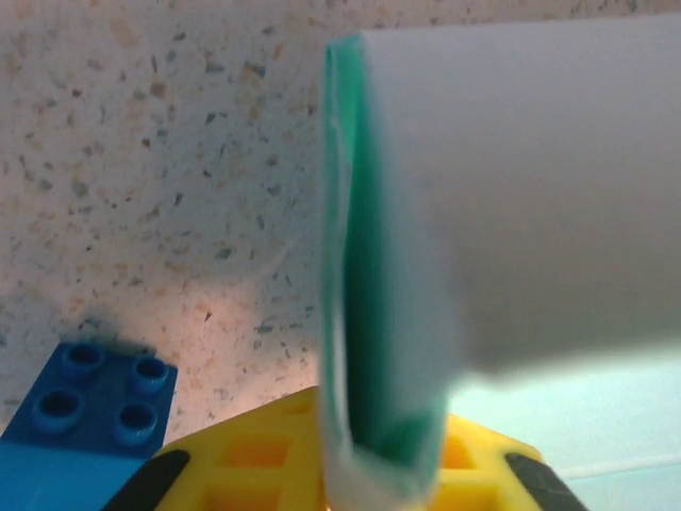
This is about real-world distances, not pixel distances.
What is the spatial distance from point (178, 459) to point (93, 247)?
0.202 ft

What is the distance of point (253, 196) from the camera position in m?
0.101

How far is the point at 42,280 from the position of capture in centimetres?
10.1

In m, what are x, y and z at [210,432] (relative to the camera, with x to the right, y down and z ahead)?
(-0.022, 0.030, 0.069)

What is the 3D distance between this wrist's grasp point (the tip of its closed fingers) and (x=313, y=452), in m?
0.031

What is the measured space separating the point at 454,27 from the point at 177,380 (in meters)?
0.119

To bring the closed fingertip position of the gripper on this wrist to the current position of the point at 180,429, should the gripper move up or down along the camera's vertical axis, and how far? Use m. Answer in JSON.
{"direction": "down", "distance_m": 0.022}

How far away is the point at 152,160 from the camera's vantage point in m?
0.093

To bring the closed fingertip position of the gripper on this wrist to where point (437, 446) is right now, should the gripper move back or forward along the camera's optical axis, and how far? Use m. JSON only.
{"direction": "back", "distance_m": 0.024}

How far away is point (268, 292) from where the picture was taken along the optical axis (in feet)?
0.376

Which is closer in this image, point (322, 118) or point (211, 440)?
point (211, 440)

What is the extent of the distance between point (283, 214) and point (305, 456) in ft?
0.195

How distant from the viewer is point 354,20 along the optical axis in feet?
0.286

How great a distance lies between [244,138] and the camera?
0.310 ft

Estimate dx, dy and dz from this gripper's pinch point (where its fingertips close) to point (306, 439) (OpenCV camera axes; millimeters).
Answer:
(-7, -5, -26)

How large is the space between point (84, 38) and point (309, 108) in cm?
4.6

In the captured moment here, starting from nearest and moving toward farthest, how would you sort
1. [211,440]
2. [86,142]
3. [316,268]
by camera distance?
[211,440] < [86,142] < [316,268]

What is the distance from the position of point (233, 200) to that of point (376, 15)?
5.2cm

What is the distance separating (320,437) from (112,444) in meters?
0.056

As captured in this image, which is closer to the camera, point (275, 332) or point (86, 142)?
point (86, 142)

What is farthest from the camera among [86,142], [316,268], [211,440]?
[316,268]

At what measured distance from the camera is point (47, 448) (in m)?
0.087

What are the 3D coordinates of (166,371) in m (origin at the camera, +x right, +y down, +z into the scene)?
(-0.047, 0.032, 0.112)

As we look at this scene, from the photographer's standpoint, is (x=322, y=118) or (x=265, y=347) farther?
(x=265, y=347)

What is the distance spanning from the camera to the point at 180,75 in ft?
0.282

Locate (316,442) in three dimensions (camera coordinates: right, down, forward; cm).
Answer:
(-0.4, 3.0, 6.6)

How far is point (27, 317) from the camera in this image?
0.343 ft
